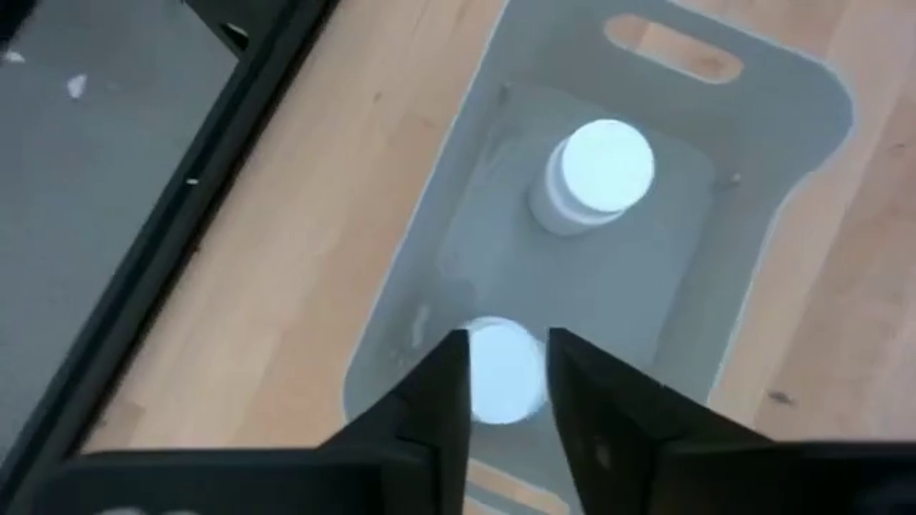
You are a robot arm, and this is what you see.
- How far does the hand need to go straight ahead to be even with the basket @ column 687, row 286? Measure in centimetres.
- 12.1 cm ahead.
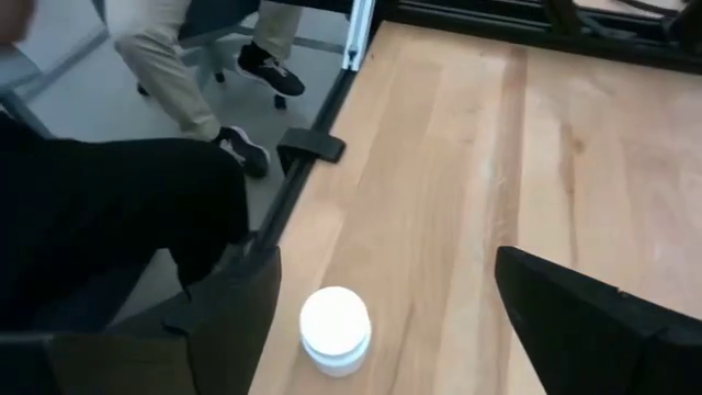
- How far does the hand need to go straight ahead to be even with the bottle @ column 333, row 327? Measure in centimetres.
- 4.9 cm ahead.
